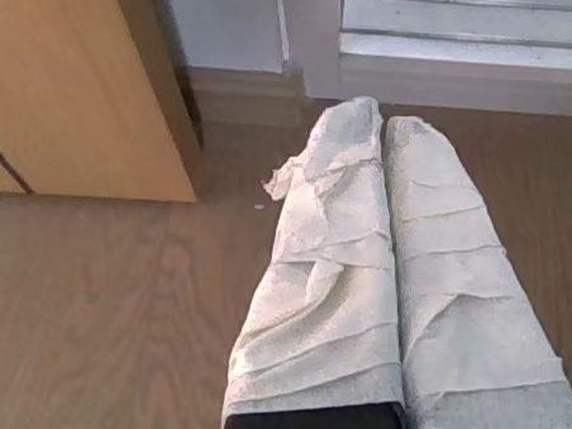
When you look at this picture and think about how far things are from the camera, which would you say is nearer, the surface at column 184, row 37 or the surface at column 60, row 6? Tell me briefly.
Going with the surface at column 60, row 6.

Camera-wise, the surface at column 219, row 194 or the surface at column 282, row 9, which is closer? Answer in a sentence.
Pretty sure it's the surface at column 282, row 9.

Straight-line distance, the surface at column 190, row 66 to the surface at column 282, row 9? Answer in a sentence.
That's roughly 4.4 inches.

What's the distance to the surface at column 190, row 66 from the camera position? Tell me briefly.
Roughly 28.2 inches.

